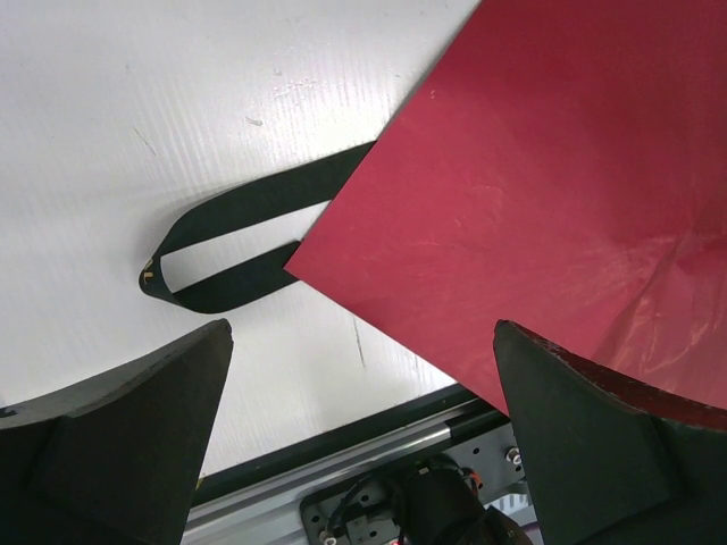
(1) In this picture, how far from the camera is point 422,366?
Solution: 333mm, roughly.
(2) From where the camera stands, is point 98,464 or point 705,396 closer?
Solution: Going with point 98,464.
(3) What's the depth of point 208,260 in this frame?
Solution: 257mm or so.
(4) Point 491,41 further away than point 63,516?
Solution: yes
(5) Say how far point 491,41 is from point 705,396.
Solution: roughly 435mm
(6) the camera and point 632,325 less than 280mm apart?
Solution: no
